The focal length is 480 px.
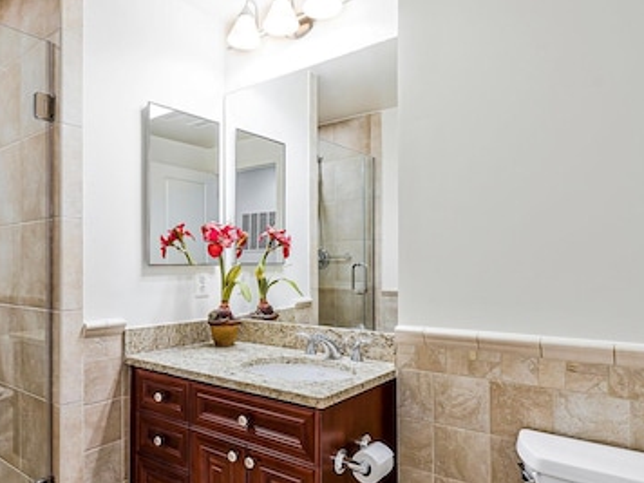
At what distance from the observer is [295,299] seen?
2143 mm

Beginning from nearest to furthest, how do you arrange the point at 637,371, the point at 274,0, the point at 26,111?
1. the point at 637,371
2. the point at 26,111
3. the point at 274,0

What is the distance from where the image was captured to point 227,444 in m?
1.52

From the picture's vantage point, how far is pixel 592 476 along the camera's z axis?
4.14ft

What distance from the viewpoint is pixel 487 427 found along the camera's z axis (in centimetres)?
157

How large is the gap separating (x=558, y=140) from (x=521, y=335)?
58 centimetres

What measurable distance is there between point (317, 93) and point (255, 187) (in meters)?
0.50

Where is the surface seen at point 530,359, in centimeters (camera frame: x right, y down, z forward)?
(60, 35, 153)

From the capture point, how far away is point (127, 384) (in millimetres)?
1834

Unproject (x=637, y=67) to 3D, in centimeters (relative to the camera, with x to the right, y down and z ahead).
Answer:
(81, -45, 146)

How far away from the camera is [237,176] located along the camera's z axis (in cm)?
232

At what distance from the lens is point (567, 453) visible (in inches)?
53.2

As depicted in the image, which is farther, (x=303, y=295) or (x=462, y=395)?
(x=303, y=295)

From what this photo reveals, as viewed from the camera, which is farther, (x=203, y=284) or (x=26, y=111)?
(x=203, y=284)

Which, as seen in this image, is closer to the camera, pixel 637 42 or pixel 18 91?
pixel 637 42

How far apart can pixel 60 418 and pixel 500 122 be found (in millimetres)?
1809

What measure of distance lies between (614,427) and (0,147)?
231 cm

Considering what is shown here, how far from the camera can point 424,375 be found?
167cm

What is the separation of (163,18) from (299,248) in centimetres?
117

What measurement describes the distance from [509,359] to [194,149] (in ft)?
5.03

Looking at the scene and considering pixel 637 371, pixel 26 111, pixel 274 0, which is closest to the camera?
pixel 637 371

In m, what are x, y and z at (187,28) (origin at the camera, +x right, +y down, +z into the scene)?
(-0.63, -0.97, 2.19)

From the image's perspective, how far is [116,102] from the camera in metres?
1.86
